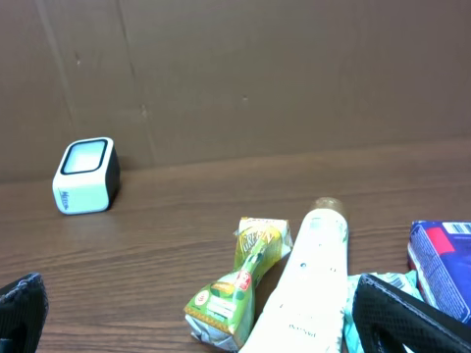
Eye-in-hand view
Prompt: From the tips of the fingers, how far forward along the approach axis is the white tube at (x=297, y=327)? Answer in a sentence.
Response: The gripper's remaining advance to be level with the white tube at (x=297, y=327) is 0.107 meters.

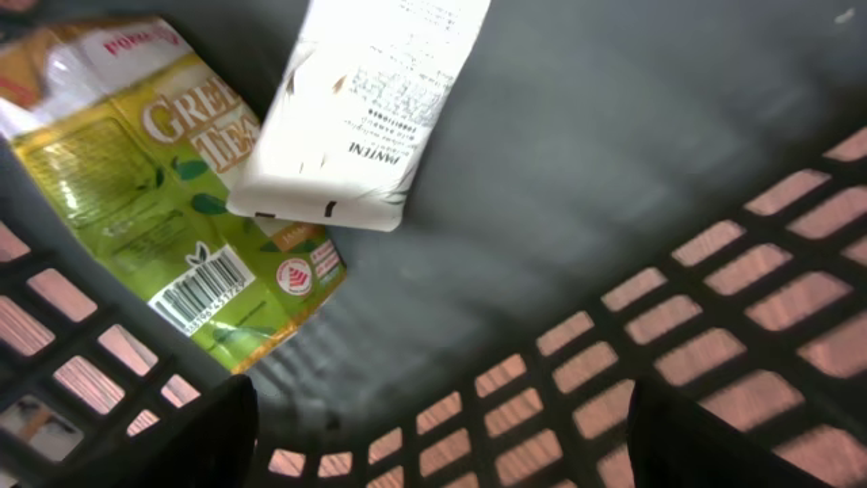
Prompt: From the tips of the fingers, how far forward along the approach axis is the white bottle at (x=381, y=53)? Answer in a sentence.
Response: The gripper's remaining advance to be level with the white bottle at (x=381, y=53) is 0.086 meters.

